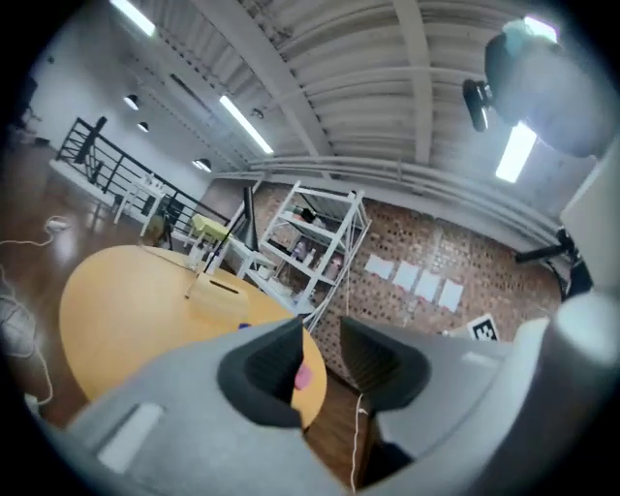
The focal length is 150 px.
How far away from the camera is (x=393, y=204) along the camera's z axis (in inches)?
71.82

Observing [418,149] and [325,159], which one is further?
[325,159]

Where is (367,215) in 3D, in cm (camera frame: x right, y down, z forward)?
(69.4, -41.1, 190.9)

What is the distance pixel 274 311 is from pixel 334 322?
3.439ft

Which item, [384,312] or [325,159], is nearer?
[384,312]

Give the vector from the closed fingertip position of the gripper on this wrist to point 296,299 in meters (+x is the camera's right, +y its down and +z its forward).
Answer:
(-0.200, 0.475, 1.251)

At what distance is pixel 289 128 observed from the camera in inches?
80.44

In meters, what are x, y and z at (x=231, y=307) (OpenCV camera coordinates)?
(-0.265, 0.192, 0.394)

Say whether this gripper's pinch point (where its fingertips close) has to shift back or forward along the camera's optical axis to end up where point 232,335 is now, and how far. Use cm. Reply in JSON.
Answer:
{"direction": "back", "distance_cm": 4.5}

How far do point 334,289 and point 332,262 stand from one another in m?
0.329

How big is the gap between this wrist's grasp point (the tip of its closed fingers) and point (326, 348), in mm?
1794

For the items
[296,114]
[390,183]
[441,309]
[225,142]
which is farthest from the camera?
[225,142]

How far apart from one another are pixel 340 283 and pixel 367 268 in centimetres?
36.8

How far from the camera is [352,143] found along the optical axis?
1.947 meters

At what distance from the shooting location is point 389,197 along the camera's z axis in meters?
1.876

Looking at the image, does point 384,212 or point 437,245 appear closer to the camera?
point 437,245

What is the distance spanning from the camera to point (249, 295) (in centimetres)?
79.0

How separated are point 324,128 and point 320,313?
262.5 centimetres

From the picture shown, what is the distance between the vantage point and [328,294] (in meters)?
1.662

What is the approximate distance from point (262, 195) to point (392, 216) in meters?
2.538

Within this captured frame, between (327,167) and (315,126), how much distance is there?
0.647 metres

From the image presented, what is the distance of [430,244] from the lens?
1481 mm

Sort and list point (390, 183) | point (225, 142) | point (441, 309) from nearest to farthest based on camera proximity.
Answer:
point (441, 309) < point (390, 183) < point (225, 142)

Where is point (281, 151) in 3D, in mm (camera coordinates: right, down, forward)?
(-738, -1971, 2702)

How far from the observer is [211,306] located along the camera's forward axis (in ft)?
1.111

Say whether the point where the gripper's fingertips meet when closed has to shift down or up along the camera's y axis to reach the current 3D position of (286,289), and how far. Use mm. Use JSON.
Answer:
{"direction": "down", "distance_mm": 427}

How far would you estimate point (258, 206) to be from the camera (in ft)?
9.199
